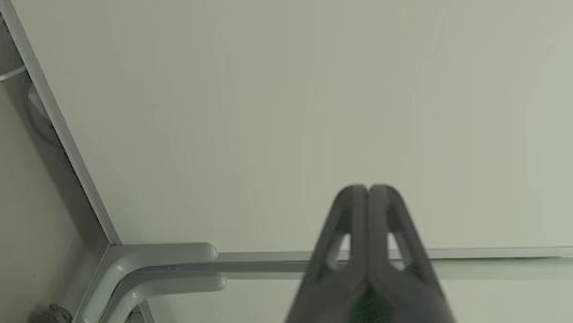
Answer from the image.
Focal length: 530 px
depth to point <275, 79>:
70.2 centimeters
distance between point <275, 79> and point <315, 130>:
9.2 centimeters
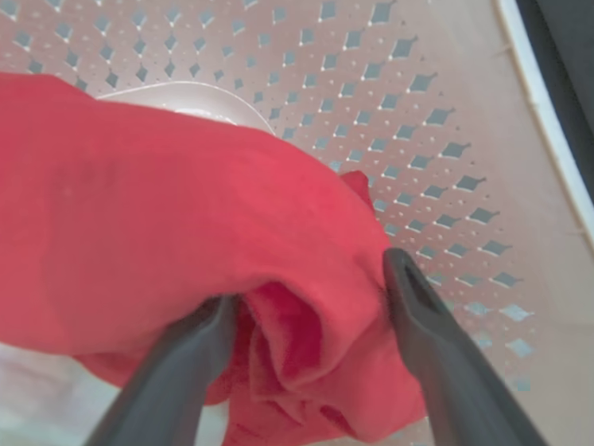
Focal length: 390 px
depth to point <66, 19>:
13.2 centimeters
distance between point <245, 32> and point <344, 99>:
4.4 centimeters
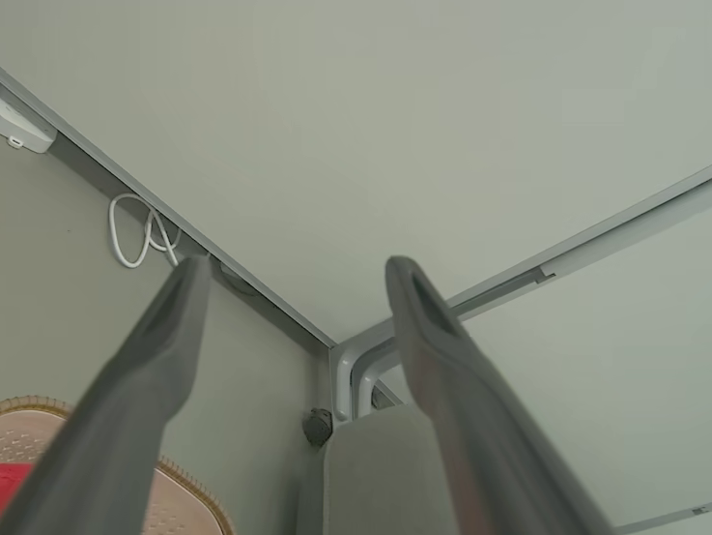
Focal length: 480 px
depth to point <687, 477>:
136.8 centimeters
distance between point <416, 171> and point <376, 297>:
27.5 centimeters
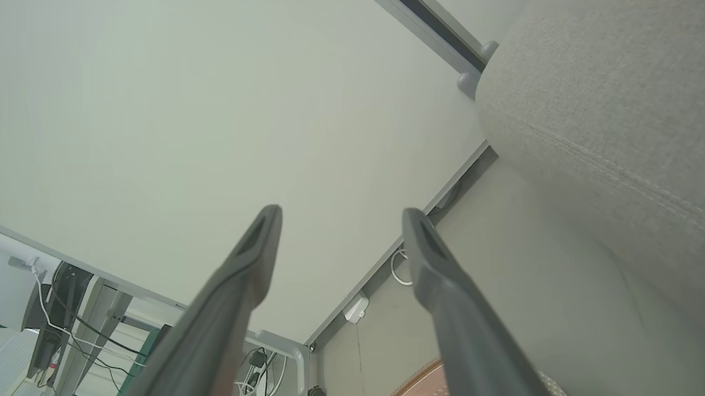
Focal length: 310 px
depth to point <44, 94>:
60.0 centimeters
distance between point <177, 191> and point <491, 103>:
70.5 centimeters
